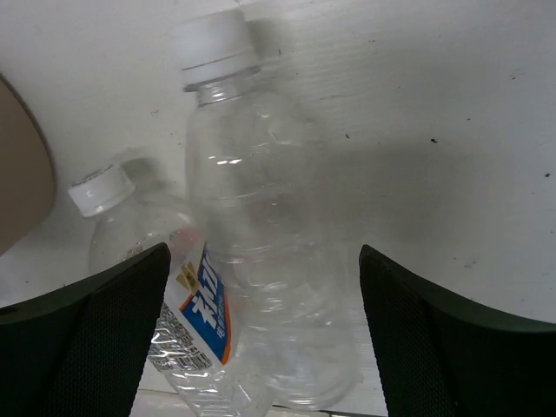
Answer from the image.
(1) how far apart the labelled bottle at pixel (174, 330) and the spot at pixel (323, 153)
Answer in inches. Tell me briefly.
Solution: I get 4.9 in.
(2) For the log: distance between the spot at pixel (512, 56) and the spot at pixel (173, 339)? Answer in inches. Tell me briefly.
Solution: Somewhere around 8.3 in.
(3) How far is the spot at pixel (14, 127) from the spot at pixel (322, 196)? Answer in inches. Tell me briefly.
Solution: Approximately 7.0 in.
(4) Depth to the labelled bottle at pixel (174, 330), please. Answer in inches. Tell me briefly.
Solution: It's 7.3 in away.
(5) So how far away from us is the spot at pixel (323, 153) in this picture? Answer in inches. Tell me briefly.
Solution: Close to 7.0 in.
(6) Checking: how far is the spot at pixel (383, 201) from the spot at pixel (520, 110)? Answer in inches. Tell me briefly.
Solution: I'd say 2.9 in.
